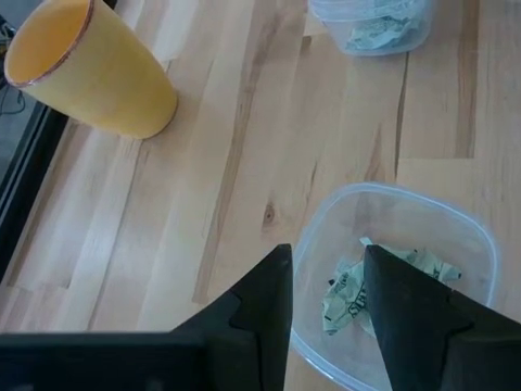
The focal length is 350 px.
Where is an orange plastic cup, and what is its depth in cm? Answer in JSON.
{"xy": [80, 63], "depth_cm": 23.0}
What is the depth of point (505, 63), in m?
0.216
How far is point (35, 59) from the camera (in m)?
0.260
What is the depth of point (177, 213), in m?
0.278
